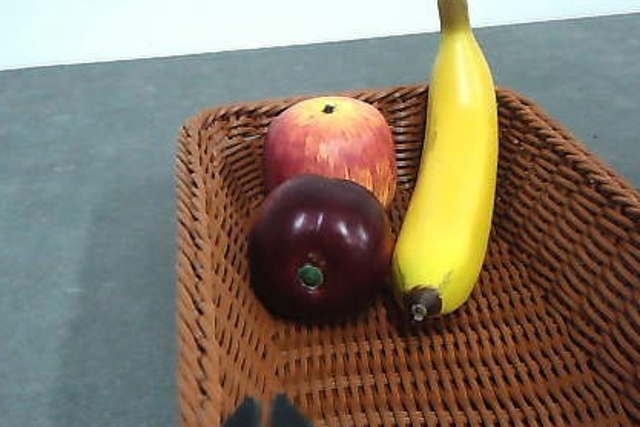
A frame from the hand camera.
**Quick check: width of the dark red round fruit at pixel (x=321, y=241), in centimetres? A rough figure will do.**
6

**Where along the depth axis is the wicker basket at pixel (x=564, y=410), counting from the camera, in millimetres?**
268

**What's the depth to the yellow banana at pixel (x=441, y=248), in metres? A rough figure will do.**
0.30

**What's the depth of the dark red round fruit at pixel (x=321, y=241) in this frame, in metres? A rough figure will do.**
0.29

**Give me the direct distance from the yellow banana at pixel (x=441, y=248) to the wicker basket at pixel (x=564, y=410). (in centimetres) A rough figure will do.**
8

